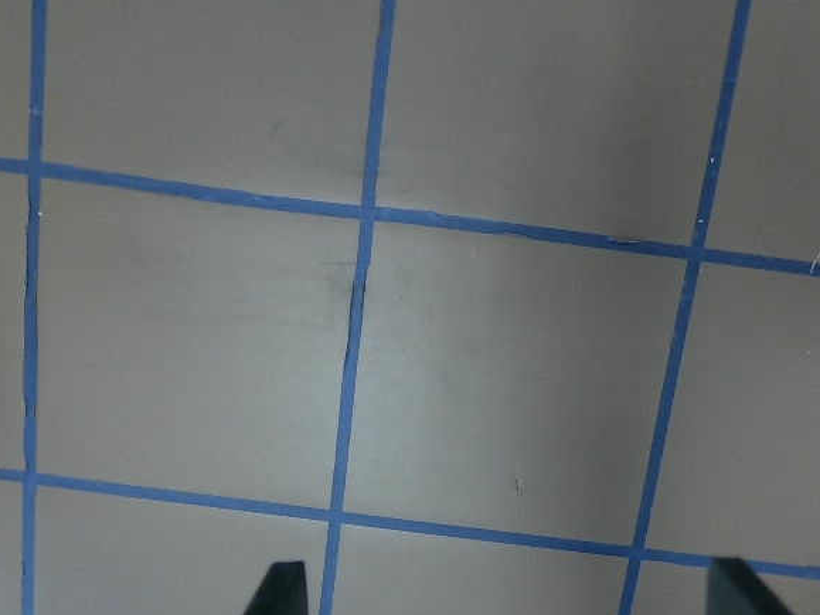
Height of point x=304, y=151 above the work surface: 0.0 cm
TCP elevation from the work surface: 33.5 cm
